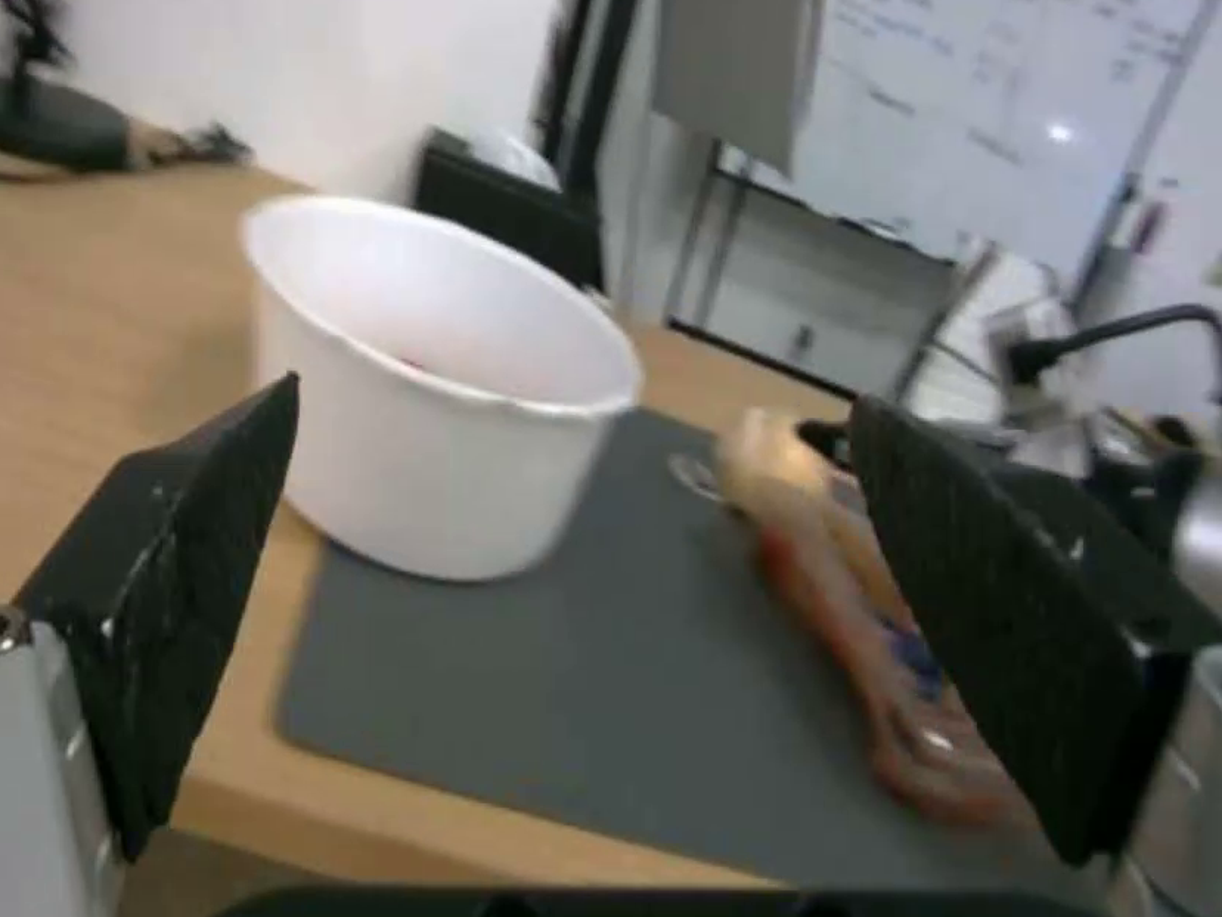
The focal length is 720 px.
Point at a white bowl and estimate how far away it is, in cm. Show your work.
Location: (489, 420)
Endpoints: (256, 312), (586, 477)
Apparent size = √((586 - 256)² + (477 - 312)²) = 369 px
True size ≈ 18.5 cm
Depth = focal length · true size / apparent size = 720 · 18.5 / 369 = 36.1 cm
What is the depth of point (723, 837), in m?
0.32
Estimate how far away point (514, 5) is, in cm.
79.3
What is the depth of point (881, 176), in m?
2.78
